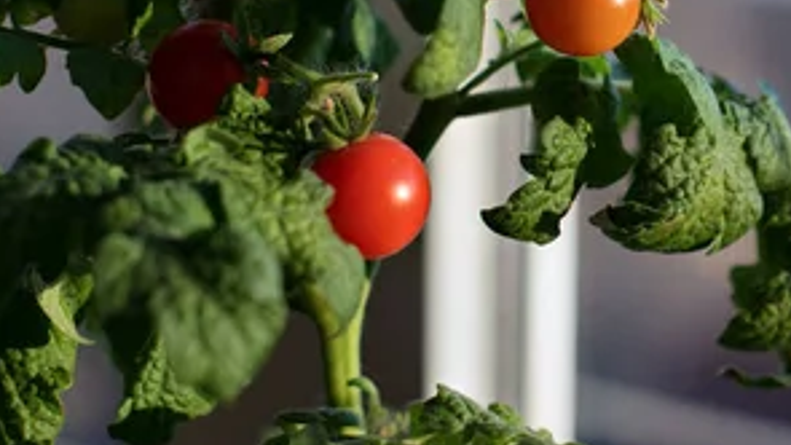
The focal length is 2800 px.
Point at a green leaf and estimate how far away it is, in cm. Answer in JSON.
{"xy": [151, 258], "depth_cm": 54.0}
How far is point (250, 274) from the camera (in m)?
0.54
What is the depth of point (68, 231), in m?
0.56
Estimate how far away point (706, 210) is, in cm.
64.0
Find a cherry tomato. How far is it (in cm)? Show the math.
Position in the image: (376, 194)
Opposite edges: (360, 140), (392, 253)
Size in the image = √((392 - 360)² + (253 - 140)²) = 117 px
Physical size ≈ 2.6 cm
Depth = focal length · physical size / size in the image = 2800 · 2.6 / 117 = 62.2 cm
